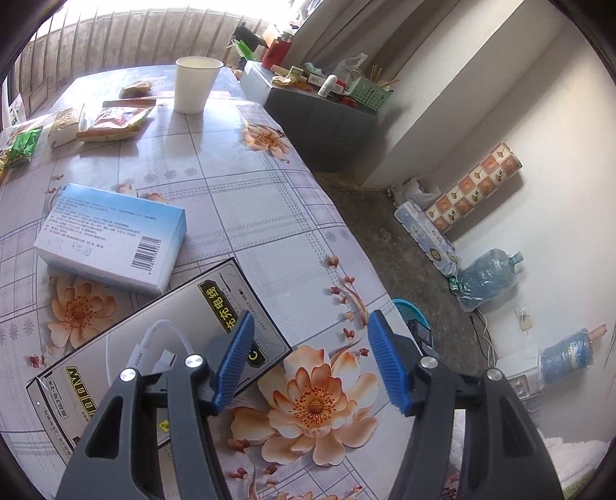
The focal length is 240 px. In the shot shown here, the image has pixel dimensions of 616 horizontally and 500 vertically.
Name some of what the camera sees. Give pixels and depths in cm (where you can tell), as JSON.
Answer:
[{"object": "white paper cup", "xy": [195, 83], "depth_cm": 23.7}, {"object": "blue-white carton", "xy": [112, 239], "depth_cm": 12.7}, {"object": "blue basket", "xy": [410, 314], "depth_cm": 68.8}, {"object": "grey cable box", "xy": [154, 346]}, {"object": "dark cabinet", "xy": [320, 127], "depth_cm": 89.2}]

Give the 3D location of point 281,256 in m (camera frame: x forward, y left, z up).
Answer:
(0.226, 0.026, 0.002)

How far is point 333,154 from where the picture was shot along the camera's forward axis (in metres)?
1.089

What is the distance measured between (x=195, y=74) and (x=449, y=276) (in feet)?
4.827

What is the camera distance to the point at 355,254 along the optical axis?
275mm

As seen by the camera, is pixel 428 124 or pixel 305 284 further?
pixel 428 124

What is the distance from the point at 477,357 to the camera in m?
1.061

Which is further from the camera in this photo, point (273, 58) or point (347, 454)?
point (273, 58)

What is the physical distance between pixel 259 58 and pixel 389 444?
4.741 feet

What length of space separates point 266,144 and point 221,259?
0.203 meters

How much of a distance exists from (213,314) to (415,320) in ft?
2.057

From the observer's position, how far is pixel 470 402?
5.7cm

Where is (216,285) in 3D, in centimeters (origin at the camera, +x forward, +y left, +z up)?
(14.8, 6.0, -1.7)

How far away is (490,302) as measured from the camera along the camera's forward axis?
1234 millimetres

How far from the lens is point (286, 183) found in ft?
0.926

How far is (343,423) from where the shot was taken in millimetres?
166

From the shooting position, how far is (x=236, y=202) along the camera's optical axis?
0.770 feet

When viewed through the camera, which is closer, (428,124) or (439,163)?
(428,124)
